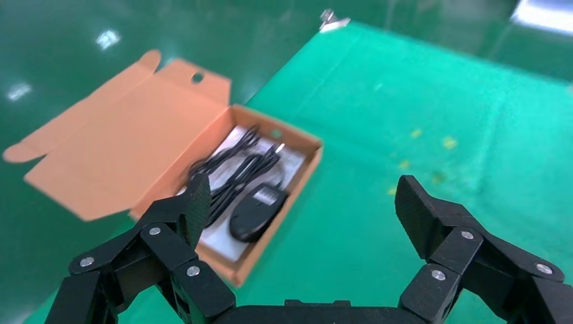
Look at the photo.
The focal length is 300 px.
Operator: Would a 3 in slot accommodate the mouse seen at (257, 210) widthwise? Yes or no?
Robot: yes
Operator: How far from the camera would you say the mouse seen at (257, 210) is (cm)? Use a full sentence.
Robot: The range from the camera to the mouse seen at (257, 210) is 39.5 cm.
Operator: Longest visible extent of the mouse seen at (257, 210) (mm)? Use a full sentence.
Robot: Measured end to end, the mouse seen at (257, 210) is approximately 86 mm.
